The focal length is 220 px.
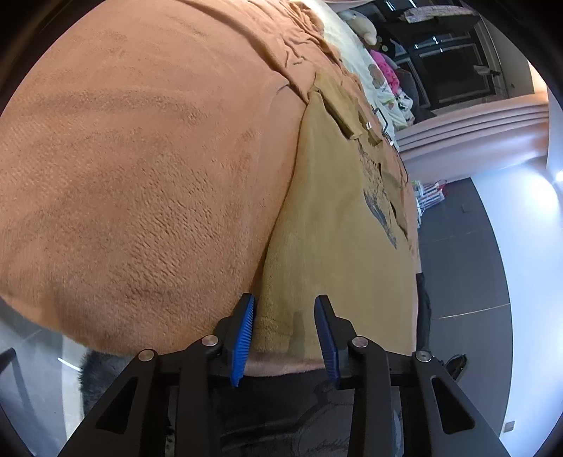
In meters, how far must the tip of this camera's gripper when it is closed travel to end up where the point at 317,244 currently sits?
0.065

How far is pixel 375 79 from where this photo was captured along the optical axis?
115.7 cm

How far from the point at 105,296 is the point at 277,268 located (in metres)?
0.097

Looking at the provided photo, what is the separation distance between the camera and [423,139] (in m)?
1.360

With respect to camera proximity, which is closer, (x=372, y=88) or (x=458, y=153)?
(x=372, y=88)

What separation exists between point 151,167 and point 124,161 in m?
0.015

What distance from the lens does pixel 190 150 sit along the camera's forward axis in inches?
4.21

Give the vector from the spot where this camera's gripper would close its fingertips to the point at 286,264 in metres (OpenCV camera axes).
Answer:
(0.003, -0.021, 0.009)

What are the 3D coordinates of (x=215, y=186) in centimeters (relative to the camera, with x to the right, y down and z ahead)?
(-3.9, -3.3, 11.7)

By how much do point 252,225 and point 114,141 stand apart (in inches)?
3.77

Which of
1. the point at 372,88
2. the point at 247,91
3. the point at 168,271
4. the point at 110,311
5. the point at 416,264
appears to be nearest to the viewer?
the point at 110,311

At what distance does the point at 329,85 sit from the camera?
404 millimetres

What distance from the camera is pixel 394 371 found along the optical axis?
6.1cm

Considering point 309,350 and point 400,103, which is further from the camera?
point 400,103

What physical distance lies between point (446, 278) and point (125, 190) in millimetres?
1937

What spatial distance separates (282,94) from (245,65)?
0.057 meters

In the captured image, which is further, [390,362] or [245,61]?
[245,61]

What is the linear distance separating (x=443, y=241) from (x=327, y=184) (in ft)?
6.161

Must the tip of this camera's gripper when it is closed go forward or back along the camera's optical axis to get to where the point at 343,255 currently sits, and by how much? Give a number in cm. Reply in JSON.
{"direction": "forward", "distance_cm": 7.8}

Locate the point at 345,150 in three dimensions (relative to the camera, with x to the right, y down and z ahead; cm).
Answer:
(10.0, -14.9, 31.0)

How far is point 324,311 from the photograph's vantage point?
0.319ft

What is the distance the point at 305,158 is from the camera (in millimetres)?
192

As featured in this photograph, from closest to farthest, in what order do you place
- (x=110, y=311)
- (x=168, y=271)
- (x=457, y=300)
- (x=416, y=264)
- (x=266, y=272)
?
(x=110, y=311) → (x=168, y=271) → (x=266, y=272) → (x=416, y=264) → (x=457, y=300)

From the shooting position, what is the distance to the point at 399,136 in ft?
4.767

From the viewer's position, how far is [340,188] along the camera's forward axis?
0.248m

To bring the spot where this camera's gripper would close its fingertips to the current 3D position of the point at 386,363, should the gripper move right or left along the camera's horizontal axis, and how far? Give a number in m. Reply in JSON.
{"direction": "right", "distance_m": 0.037}

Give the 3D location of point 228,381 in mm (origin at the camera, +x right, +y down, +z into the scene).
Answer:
(-18, 46, 61)
